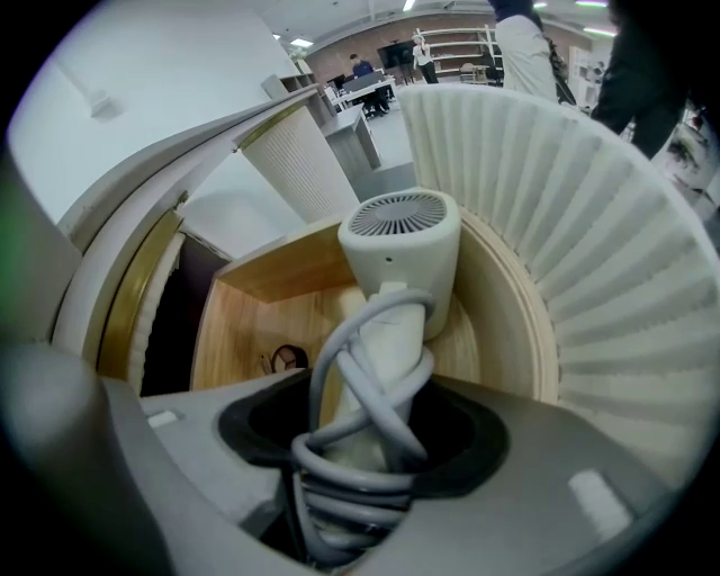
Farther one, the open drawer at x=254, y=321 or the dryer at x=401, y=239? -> open drawer
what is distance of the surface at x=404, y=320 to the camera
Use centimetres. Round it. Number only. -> 7
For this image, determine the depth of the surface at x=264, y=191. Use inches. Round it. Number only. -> 36
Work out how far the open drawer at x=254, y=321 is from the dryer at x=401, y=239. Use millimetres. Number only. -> 263
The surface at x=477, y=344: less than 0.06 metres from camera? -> no
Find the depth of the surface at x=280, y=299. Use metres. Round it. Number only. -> 0.25
